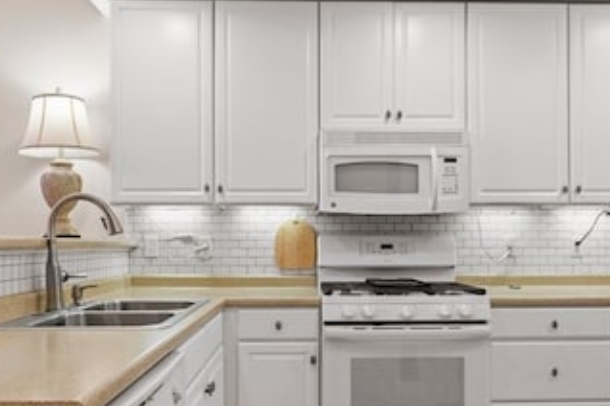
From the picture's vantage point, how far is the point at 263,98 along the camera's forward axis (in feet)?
10.0

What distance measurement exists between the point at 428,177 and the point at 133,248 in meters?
1.59

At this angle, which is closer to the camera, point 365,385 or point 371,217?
point 365,385

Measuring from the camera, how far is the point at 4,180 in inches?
138

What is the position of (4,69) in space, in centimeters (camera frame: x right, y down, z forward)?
(-173, -76, 357)

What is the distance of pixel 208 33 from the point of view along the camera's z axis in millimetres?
3063

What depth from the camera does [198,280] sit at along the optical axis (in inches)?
127

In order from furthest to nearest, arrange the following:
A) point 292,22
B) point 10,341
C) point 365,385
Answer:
point 292,22 > point 365,385 > point 10,341

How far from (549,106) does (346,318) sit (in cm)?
154

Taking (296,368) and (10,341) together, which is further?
(296,368)

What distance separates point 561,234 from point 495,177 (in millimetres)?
588

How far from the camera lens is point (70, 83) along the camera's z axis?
3539 mm

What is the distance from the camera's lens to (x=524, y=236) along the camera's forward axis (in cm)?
332

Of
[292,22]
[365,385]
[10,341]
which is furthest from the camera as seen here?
[292,22]

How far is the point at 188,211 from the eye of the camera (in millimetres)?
3281

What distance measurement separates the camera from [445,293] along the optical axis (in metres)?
2.70

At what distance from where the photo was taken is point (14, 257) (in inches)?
75.4

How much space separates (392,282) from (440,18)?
1.36 meters

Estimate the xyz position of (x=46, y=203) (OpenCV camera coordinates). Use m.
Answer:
(-1.39, 0.01, 3.28)

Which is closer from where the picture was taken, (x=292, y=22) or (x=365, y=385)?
(x=365, y=385)

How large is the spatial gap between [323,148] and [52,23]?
183cm

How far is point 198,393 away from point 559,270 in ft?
7.30

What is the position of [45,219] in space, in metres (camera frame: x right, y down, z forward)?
(-1.47, 0.10, 3.44)
